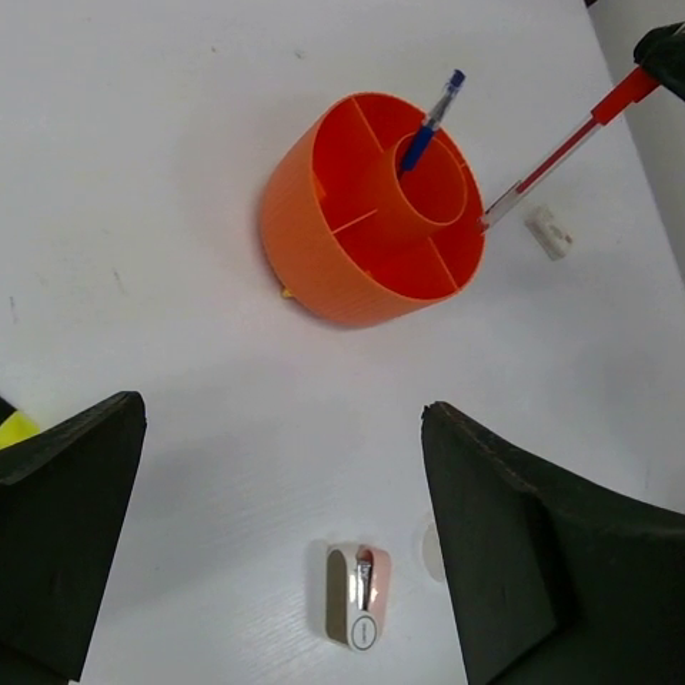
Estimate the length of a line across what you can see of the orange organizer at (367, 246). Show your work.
True size ≈ 14.4 cm
Edge pixels: (296, 142), (450, 296)
Apparent size = √((450 − 296)² + (296 − 142)²) = 218 px
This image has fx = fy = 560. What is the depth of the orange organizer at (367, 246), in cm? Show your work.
Distance = focal length × true size ÷ apparent size = 560 × 14.4 ÷ 218 = 37.0 cm
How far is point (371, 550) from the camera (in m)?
0.396
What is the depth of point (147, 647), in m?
0.323
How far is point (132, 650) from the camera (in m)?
0.318
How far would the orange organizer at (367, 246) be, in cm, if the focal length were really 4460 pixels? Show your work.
Distance = focal length × true size ÷ apparent size = 4460 × 14.4 ÷ 218 = 294.6 cm
